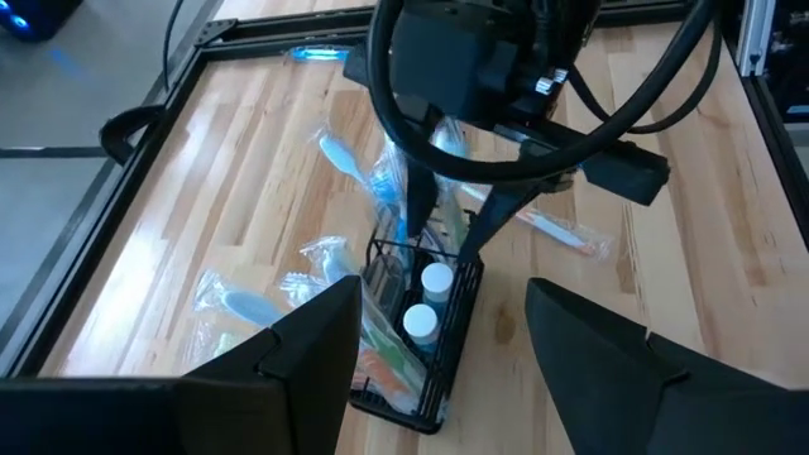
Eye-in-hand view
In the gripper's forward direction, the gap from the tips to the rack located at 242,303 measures 0.093m.
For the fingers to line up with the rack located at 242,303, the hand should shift 0.097m left.
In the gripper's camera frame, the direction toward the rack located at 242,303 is down.
